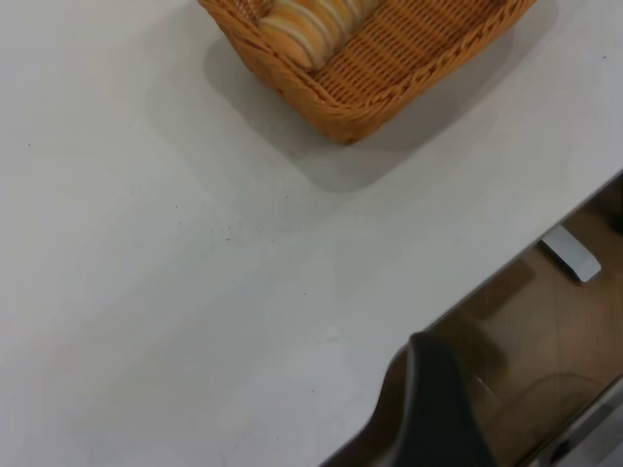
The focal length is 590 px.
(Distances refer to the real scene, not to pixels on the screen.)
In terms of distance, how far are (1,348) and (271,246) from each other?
0.679 feet

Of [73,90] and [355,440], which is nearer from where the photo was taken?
[355,440]

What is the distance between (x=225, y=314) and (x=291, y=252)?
0.225ft

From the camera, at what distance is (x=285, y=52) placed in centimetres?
47.8

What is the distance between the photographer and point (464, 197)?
0.473 m

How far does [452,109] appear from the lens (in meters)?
0.509

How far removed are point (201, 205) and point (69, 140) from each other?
0.133m

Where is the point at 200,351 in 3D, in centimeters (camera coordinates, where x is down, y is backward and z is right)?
(8.0, -42.7, -8.4)

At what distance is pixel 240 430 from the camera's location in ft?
1.326

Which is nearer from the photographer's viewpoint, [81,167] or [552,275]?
[81,167]

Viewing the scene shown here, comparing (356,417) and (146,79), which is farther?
(146,79)

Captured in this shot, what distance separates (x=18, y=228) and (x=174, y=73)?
0.613 ft

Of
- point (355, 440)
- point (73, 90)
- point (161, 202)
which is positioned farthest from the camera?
point (73, 90)

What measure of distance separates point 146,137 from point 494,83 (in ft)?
0.991

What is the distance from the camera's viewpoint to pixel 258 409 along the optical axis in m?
0.409

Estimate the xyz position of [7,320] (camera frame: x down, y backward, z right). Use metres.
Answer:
(0.059, -0.443, -0.228)

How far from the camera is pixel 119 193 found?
485mm

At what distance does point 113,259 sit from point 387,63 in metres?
0.283

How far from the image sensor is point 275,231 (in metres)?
0.466

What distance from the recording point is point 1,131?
514 mm

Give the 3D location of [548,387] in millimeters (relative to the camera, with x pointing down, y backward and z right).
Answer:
(320, -1305, 500)

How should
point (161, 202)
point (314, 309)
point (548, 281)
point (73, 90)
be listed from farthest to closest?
point (548, 281), point (73, 90), point (161, 202), point (314, 309)

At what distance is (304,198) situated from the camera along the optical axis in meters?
0.477
